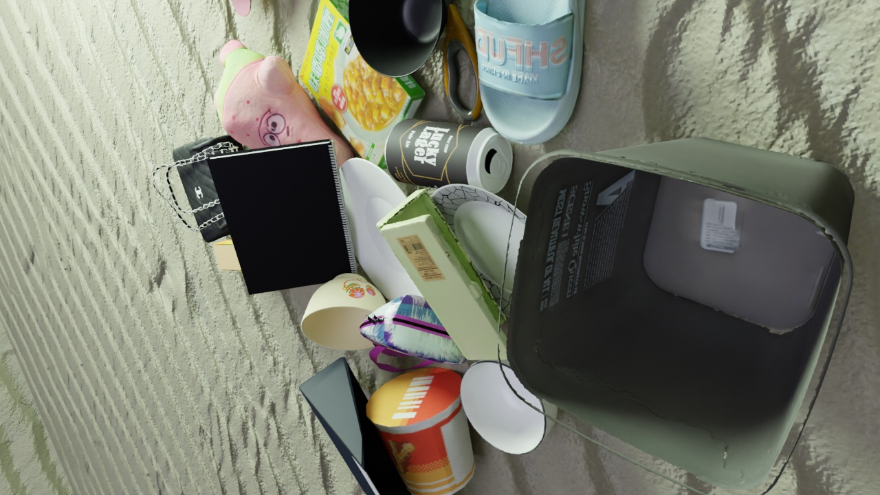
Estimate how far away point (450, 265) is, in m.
0.631
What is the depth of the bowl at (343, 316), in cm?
84.3
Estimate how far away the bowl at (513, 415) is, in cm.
71.6
